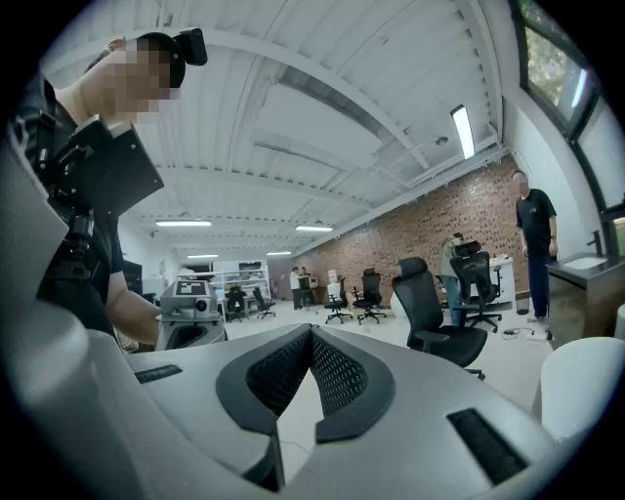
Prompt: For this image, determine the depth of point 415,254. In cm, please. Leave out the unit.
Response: 439.8

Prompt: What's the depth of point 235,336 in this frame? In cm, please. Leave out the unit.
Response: 459.0

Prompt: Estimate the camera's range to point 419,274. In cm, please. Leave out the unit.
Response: 167.6

